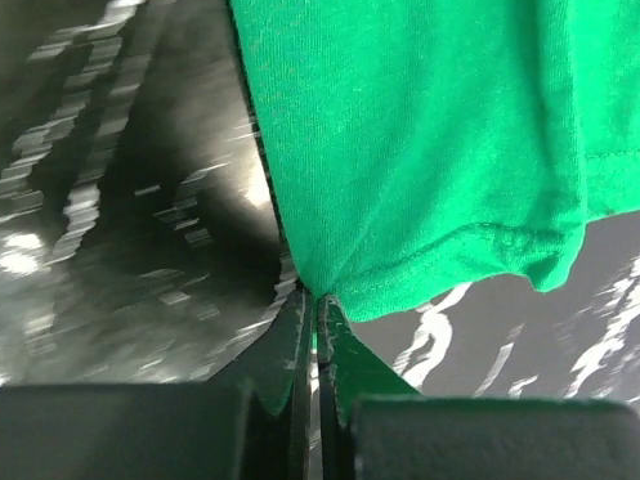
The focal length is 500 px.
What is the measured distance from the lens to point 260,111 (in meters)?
0.120

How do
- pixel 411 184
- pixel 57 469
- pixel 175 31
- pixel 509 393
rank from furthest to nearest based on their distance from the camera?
pixel 509 393, pixel 411 184, pixel 175 31, pixel 57 469

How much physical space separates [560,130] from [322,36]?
8.6cm

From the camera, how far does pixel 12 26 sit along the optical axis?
92mm

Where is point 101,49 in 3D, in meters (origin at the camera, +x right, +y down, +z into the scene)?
(-0.043, -0.038, 0.100)

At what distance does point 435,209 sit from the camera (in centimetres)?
15.1

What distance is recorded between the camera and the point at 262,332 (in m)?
0.110

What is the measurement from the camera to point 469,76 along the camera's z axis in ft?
0.461

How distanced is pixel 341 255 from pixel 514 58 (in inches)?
2.96

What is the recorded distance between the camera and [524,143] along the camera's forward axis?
15.7 centimetres

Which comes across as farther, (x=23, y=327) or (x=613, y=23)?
(x=613, y=23)

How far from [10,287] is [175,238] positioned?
0.125 ft

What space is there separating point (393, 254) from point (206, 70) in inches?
2.98

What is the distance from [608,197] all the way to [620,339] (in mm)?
115

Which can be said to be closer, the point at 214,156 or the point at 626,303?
the point at 214,156

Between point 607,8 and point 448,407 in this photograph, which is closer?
point 448,407

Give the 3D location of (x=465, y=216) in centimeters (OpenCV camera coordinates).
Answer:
(4.6, -0.7, 16.0)

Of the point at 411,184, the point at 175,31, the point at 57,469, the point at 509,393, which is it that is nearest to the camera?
the point at 57,469

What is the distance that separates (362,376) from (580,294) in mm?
170

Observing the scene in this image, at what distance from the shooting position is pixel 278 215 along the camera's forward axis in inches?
5.37

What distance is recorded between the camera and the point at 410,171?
0.143 metres

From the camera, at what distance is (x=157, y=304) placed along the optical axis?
132mm

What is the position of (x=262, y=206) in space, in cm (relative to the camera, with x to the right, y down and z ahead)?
(-1.5, -0.9, 13.3)
